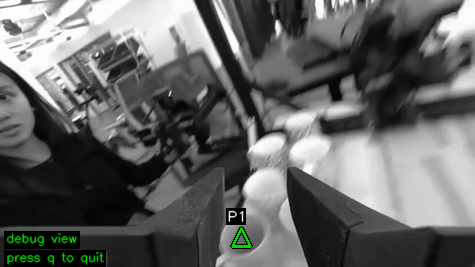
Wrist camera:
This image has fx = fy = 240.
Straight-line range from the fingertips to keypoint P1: 0.371 m.
